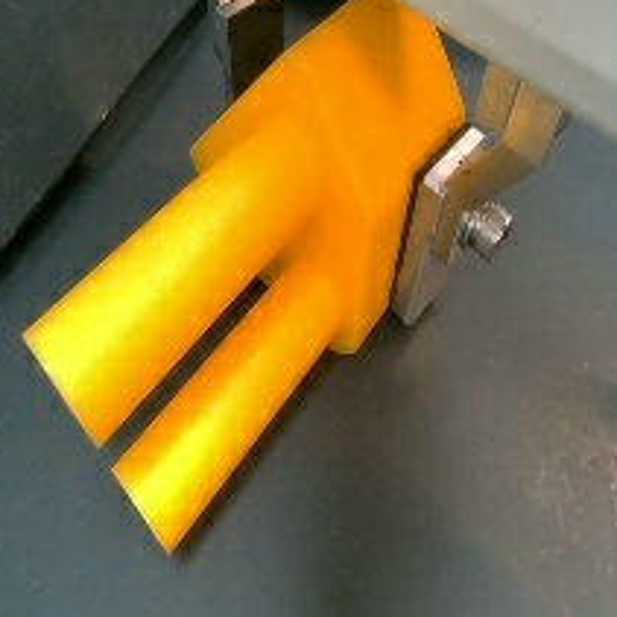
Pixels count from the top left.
Depth of the spot at 19,241 minus depth of the spot at 314,109?
A: 6.5 centimetres
B: 10.9 centimetres
A
Seen from the camera, which is farther off, the spot at 267,463 or the spot at 45,7?
A: the spot at 267,463
B: the spot at 45,7
B
Where along the depth axis is the spot at 320,606, counting from the camera?
A: 22.7 centimetres
B: 109.2 centimetres
C: 49.8 centimetres
D: 10.3 centimetres
D
Give me the depth of the spot at 326,97.
A: 18.8 centimetres
B: 9.5 centimetres
C: 4.8 centimetres
B
Length of the straight line joining the spot at 320,606 and the spot at 267,463?
A: 1.4 centimetres
B: 2.9 centimetres
B
So how far away from us is the spot at 355,586 in this picture?
A: 22.5 centimetres
B: 10.5 centimetres
C: 4.9 centimetres
B
